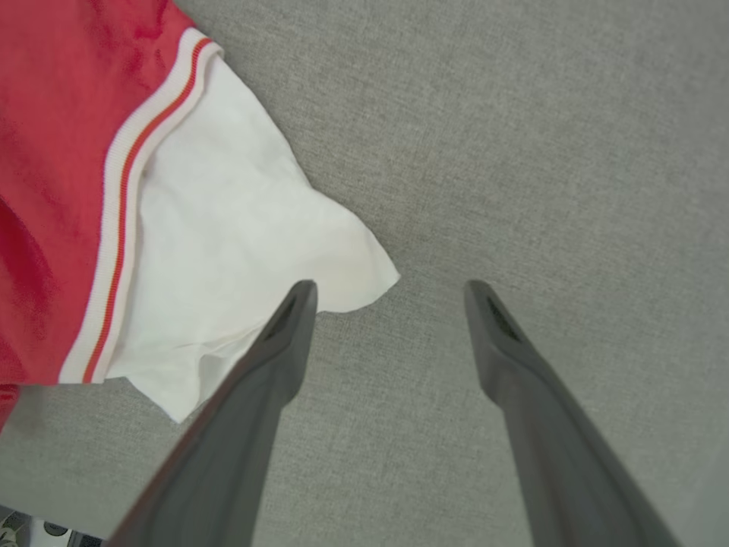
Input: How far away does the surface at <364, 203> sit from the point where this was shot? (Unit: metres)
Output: 0.177 metres
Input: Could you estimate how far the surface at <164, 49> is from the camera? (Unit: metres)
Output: 0.157 metres
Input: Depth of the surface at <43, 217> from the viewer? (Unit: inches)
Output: 6.5 inches
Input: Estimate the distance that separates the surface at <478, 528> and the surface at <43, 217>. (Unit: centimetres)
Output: 26.8 centimetres
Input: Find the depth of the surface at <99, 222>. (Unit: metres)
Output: 0.165 metres
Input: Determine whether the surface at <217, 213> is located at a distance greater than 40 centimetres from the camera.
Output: no
